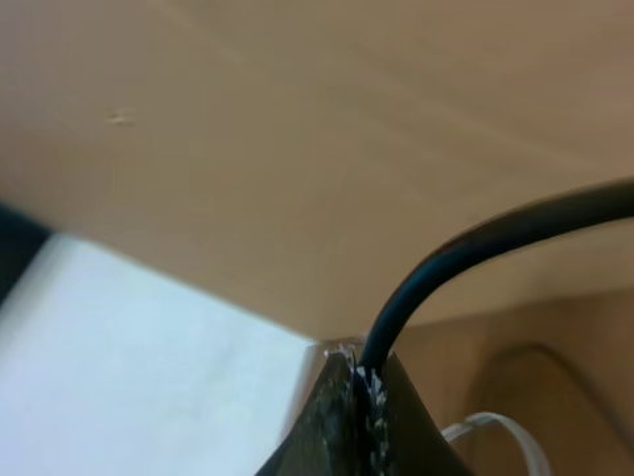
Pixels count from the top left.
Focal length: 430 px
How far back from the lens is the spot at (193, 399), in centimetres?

Seen from the camera, the spot at (193, 399) lies at a depth of 56.4 cm.

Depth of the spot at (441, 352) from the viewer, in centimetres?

In this image, the depth of the spot at (441, 352) is roughly 45.7 cm.

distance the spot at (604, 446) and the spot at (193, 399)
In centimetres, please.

The spot at (193, 399) lies at a distance from the spot at (604, 446) of about 46.1 cm.

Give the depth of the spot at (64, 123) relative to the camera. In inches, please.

The camera is separated from the spot at (64, 123) by 13.6 in.

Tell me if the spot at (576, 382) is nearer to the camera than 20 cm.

Nope.

